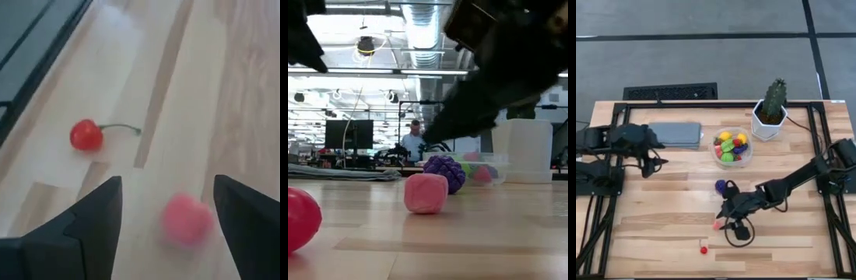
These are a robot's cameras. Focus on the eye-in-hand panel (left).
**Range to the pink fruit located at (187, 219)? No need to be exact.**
13 cm.

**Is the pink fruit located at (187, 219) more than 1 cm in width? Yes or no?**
Yes.

